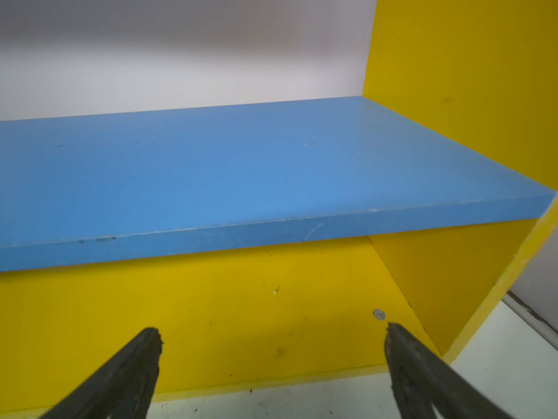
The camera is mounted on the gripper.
Question: How much more depth does point (327, 53) have than point (374, 286)? (in millimeters) Answer in a sentence.
Answer: The range offset of point (327, 53) beyond point (374, 286) is 131 millimetres.

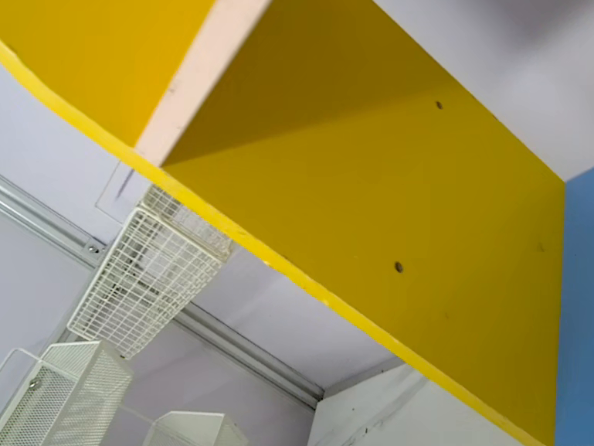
Question: How much more depth does point (89, 314) have than point (483, 165)? (in millimeters) Answer in a sentence.
Answer: The range offset of point (89, 314) beyond point (483, 165) is 236 millimetres.

